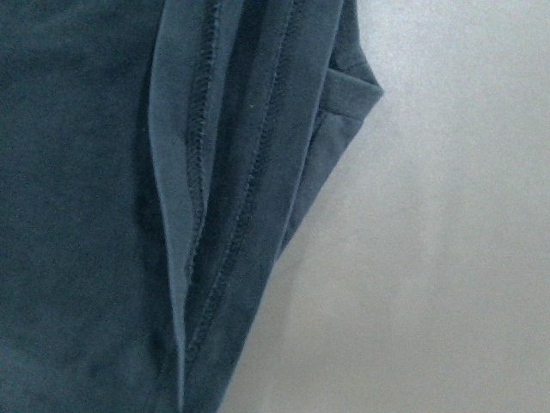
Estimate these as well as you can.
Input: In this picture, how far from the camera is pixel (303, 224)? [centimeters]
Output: About 17.4 centimeters.
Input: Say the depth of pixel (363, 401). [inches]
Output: Roughly 6.9 inches.
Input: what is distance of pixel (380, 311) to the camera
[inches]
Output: That's 7.0 inches.
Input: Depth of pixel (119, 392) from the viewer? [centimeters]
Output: Depth: 15.5 centimeters.
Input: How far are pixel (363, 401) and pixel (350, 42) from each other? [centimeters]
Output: About 15.8 centimeters, straight-line.
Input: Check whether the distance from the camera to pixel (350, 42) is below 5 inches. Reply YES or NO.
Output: NO
